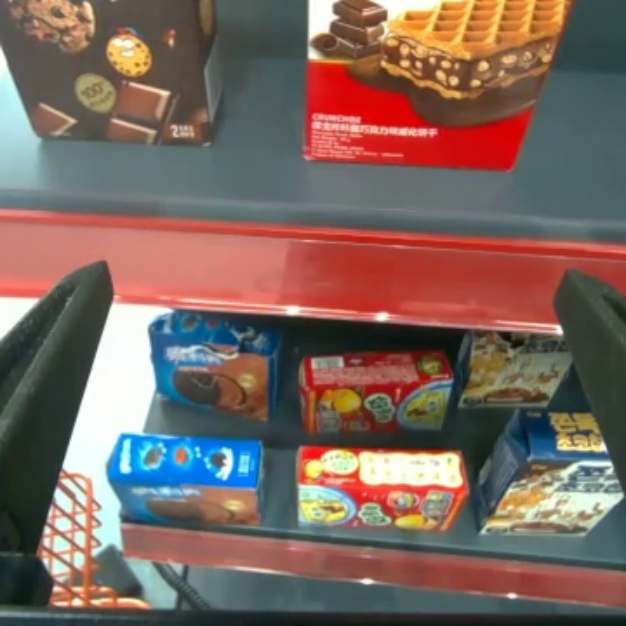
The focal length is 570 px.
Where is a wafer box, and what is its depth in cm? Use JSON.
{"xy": [428, 68], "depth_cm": 21.9}
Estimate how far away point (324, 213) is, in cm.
23.7
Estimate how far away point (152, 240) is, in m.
0.24
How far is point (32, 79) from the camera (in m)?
0.25
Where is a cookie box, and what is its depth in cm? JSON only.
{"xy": [366, 487], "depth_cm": 49.7}
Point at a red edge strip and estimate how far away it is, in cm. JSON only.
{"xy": [204, 548], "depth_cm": 54.4}
